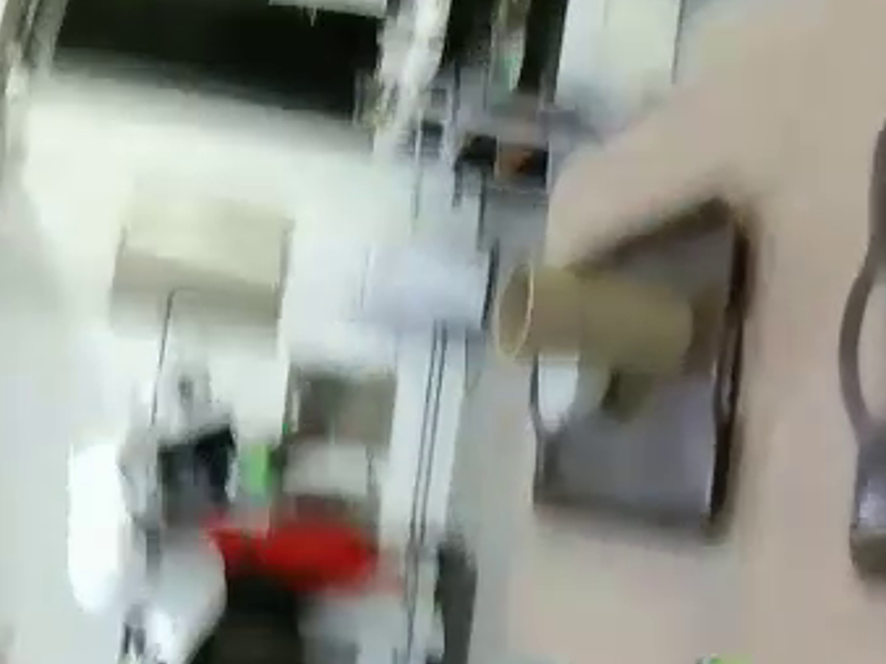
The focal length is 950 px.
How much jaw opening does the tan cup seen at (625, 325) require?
7.3 cm

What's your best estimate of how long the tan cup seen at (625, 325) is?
17.1 cm

